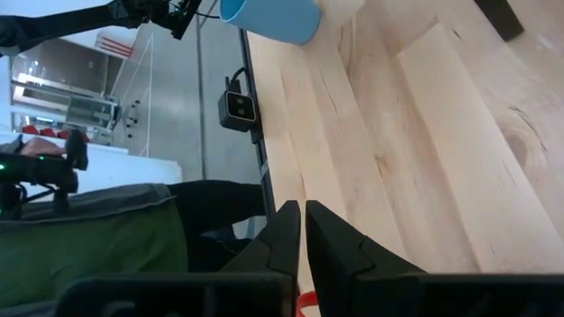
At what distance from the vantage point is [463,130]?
0.215m

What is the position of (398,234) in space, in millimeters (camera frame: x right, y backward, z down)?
(96, -240, 62)

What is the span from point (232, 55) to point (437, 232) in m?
2.370

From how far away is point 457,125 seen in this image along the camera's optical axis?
21.8 cm

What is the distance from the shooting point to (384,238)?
0.817ft

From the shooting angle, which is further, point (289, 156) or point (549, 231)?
point (289, 156)

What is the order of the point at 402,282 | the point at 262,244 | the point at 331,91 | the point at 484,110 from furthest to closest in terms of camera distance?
the point at 331,91
the point at 484,110
the point at 262,244
the point at 402,282

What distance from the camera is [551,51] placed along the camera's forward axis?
0.183m

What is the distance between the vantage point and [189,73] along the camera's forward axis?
301.1 centimetres

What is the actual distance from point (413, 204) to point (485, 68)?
11.2 cm

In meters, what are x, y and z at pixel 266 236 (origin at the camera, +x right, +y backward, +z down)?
(-0.004, -0.075, 0.020)

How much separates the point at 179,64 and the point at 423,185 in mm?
3473

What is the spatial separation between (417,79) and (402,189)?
9.3 cm

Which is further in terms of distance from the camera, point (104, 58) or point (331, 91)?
point (104, 58)

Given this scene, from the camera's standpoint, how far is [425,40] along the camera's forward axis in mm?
248

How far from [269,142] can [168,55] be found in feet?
12.191

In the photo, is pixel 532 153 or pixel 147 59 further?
pixel 147 59

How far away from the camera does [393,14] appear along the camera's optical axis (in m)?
0.277

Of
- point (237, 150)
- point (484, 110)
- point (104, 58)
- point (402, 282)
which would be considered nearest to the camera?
point (402, 282)

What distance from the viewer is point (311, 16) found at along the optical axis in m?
0.343

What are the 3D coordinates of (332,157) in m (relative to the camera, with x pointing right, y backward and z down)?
(0.053, -0.308, -0.001)

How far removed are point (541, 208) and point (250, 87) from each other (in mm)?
378

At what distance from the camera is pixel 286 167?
36.3cm
